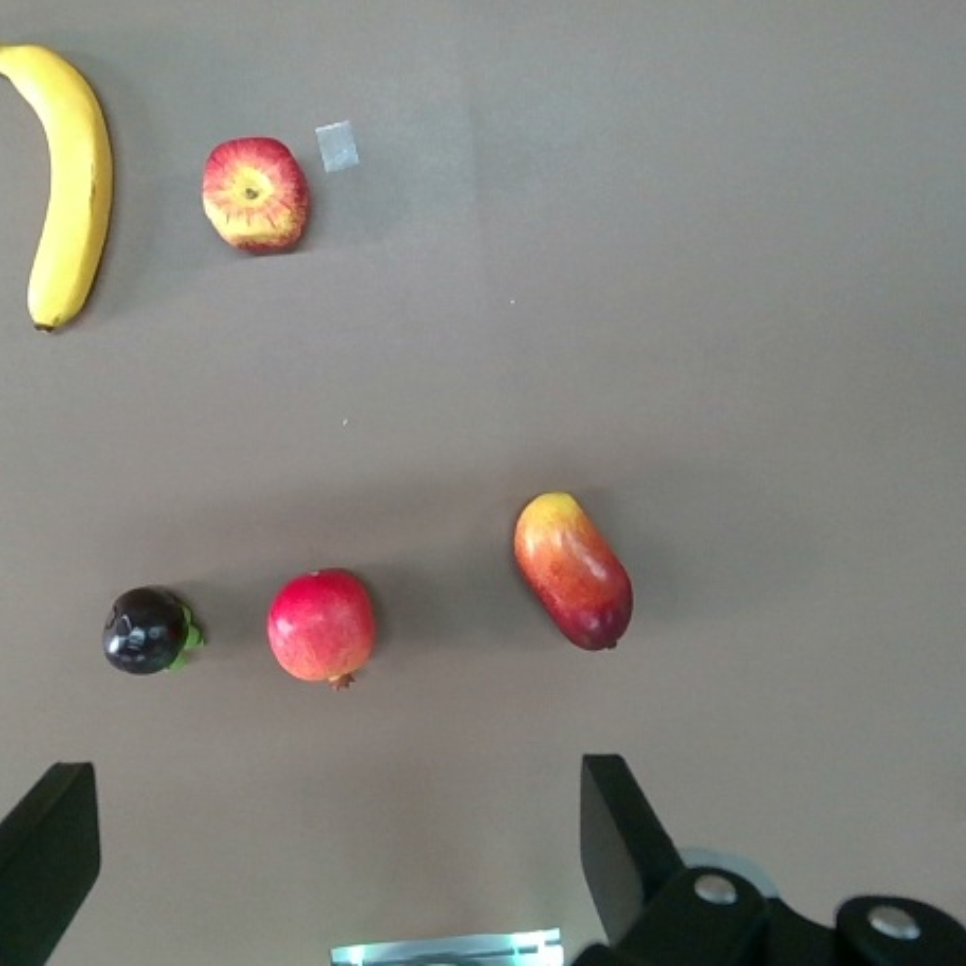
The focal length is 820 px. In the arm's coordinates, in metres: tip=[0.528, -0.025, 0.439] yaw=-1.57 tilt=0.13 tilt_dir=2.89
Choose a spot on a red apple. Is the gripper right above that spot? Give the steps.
Red apple: pixel (255, 191)
Where the gripper would land: (402, 419)
Offset right in the picture ≈ -0.088 m
Offset up in the picture ≈ 0.156 m
Picture right, in the arm's axes = (cos(yaw), sin(yaw)) = (cos(-1.57), sin(-1.57)) = (0.001, -1.000)
Picture up, in the arm's axes = (-sin(yaw), cos(yaw)) = (1.000, 0.001)
Move = offset right · picture right + offset up · picture up = -0.088 · (0.001, -1.000) + 0.156 · (1.000, 0.001) = (0.156, 0.088) m
Goal = tip + move = (0.528, -0.025) + (0.156, 0.088) = (0.684, 0.063) m
Distance to move = √(0.156² + 0.088²) = 0.179 m
Lined up (within 0.02 m)? 0.179 ≥ 0.02, so no
